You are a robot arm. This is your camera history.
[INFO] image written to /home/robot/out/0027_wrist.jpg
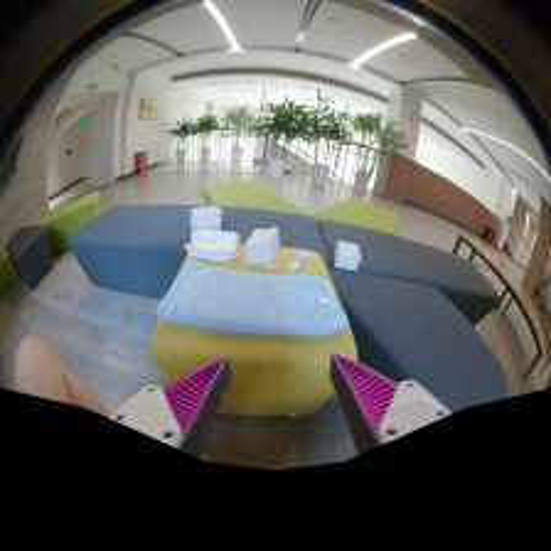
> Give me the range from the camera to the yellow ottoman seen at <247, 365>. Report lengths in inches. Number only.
14.5
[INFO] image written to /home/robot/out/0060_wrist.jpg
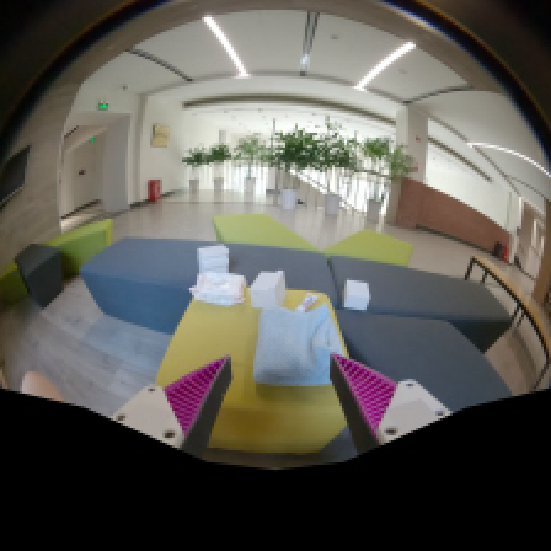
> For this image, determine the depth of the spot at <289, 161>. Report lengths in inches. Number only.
148.6
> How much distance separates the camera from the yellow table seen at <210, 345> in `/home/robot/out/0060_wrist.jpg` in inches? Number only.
18.1
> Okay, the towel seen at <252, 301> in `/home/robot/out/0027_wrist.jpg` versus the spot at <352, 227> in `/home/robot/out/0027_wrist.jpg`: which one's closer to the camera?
towel seen at <252, 301> in `/home/robot/out/0027_wrist.jpg`
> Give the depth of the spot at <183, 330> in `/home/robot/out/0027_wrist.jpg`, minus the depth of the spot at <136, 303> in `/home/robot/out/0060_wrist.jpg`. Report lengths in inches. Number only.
-18.8
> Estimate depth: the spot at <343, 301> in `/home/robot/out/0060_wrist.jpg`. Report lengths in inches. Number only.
28.5
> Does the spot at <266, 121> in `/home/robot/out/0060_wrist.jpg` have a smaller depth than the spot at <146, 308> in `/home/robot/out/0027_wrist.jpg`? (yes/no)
No
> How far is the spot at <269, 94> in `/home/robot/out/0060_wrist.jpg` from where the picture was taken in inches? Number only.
173.8
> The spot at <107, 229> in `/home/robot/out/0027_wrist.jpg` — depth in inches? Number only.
30.8
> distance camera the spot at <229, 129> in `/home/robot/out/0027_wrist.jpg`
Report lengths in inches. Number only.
201.5
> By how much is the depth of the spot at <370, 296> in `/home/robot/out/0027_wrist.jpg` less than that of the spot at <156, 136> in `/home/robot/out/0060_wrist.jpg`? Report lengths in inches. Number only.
132.1
